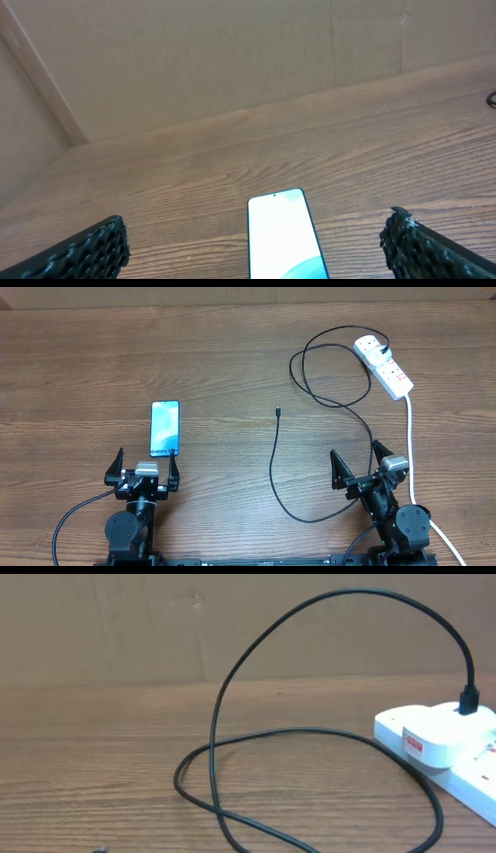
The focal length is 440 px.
Query: What's the distance to the spot at (121, 846) from the camera position (millimeters)?
Result: 352
Query: Does the spot at (249, 694) lie beyond 500 millimeters of the camera? True or false?
Result: true
Query: How far off is the spot at (348, 811) from whoever took this picture (millimeters)?
Result: 378
Query: Of the spot at (257, 758) and the spot at (111, 627), which is a longer way from the camera?
Result: spot at (111, 627)
Query: How far does the camera sit from the spot at (50, 804) (millimeters)?
Result: 407
